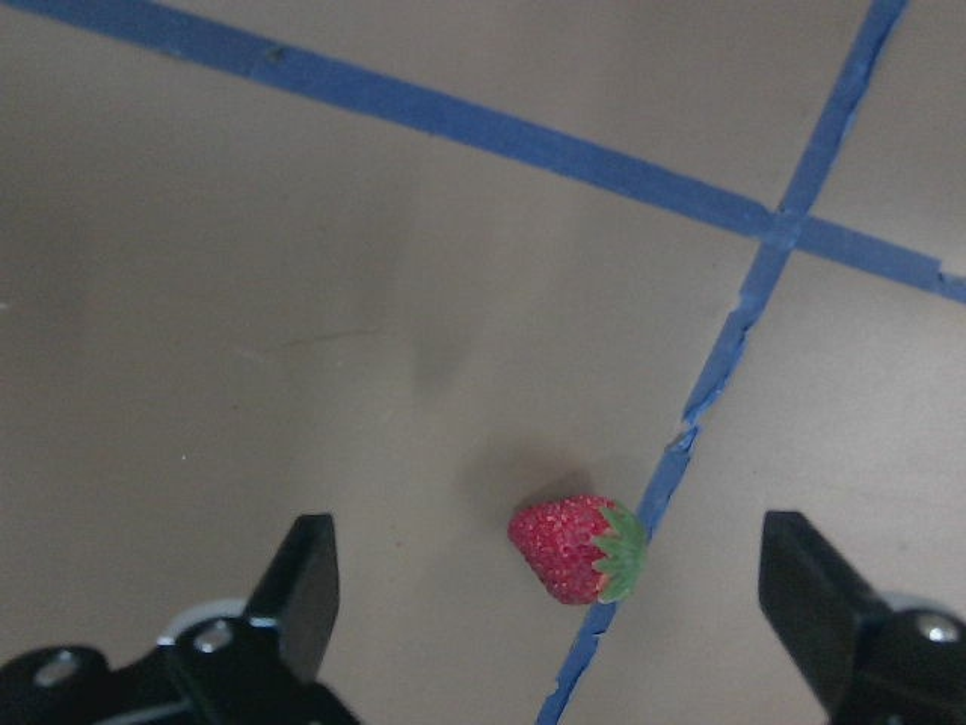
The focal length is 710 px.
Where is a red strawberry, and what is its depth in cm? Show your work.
Location: (581, 542)
Edges: (518, 549), (645, 549)
Size in the image = 645 − 518 = 127 px
Actual size ≈ 3.6 cm
Depth = focal length × actual size / size in the image = 710 × 3.6 / 127 = 20.1 cm
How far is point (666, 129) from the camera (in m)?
0.18
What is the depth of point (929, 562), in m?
0.26
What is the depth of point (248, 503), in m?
0.20
